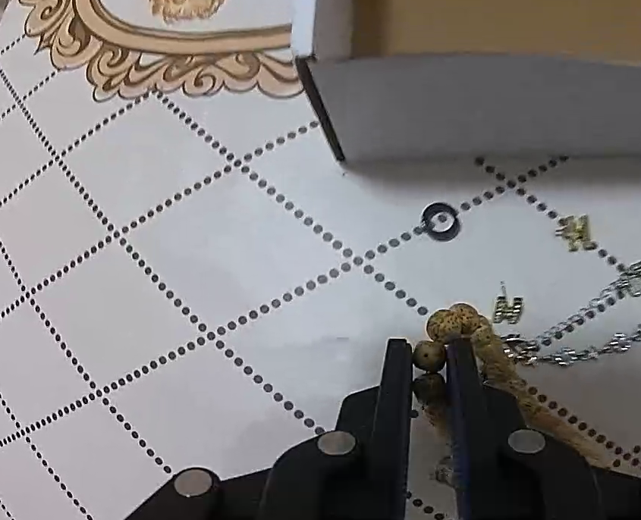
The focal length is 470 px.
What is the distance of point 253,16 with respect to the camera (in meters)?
0.210

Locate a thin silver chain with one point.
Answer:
[604, 322]

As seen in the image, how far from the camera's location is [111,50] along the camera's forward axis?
0.226 metres

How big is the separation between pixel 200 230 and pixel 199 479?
13.5 centimetres

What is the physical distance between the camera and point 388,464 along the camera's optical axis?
76 millimetres

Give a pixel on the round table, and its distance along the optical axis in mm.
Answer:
(117, 246), 201 mm

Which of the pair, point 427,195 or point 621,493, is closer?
point 621,493

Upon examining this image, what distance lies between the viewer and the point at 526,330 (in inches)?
6.35

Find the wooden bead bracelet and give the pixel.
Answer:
(460, 322)

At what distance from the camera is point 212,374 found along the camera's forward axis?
18.3 cm

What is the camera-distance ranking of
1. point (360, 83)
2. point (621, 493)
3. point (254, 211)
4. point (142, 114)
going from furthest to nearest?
1. point (142, 114)
2. point (254, 211)
3. point (360, 83)
4. point (621, 493)

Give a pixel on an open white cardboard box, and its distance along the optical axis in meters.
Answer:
(542, 111), 0.141 meters

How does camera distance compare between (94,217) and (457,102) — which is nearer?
(457,102)

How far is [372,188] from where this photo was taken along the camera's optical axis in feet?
0.598

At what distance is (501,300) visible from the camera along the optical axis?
165 mm

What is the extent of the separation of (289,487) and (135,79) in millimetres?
217

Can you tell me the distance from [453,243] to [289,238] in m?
0.064

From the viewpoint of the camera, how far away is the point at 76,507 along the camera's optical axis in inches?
7.30

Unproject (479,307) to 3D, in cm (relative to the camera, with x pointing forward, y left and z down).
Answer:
(16.7, -5.9, 1.8)

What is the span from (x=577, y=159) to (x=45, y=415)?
0.276m

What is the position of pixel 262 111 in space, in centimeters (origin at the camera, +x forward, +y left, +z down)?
(19.8, 2.7, -6.5)
